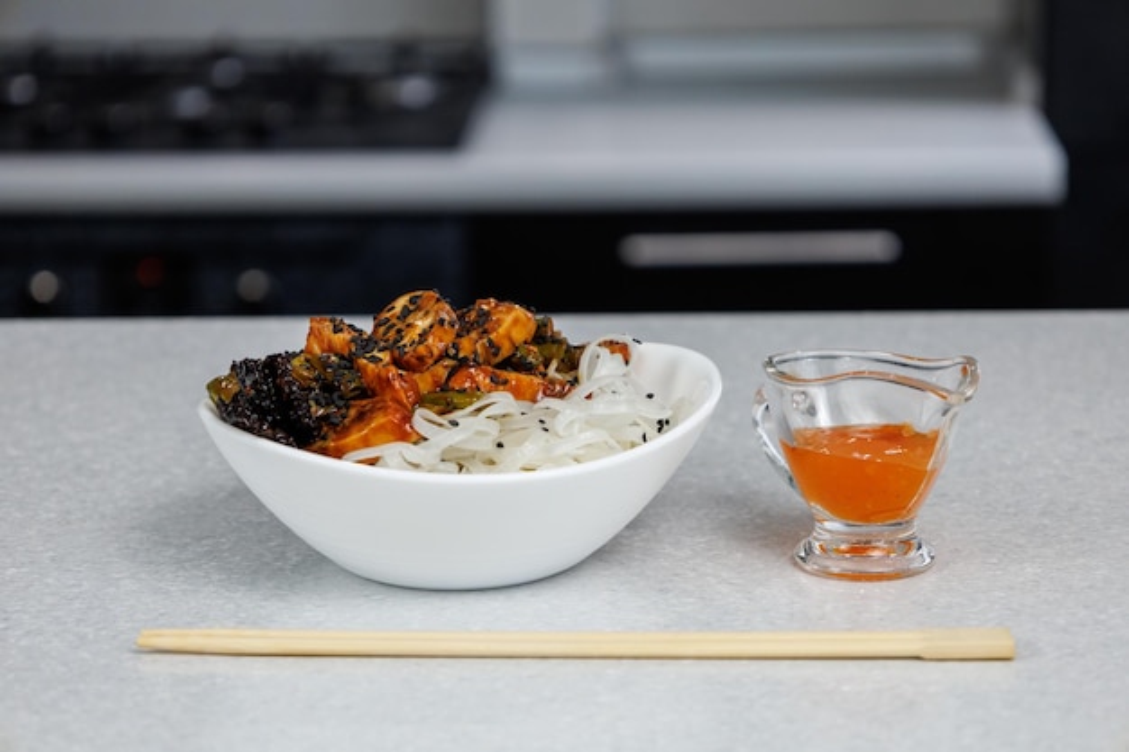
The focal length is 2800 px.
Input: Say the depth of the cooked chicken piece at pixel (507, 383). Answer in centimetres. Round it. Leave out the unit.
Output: 81
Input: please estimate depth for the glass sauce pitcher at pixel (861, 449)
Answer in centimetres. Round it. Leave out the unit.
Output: 80
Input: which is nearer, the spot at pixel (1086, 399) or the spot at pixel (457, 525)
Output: spot at pixel (457, 525)
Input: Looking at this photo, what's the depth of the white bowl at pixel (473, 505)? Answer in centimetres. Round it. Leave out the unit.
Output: 77
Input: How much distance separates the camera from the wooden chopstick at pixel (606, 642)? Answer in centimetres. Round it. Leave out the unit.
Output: 76
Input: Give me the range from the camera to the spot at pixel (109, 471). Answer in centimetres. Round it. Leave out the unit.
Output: 92
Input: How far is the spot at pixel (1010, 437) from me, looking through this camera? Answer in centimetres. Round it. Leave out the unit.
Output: 93
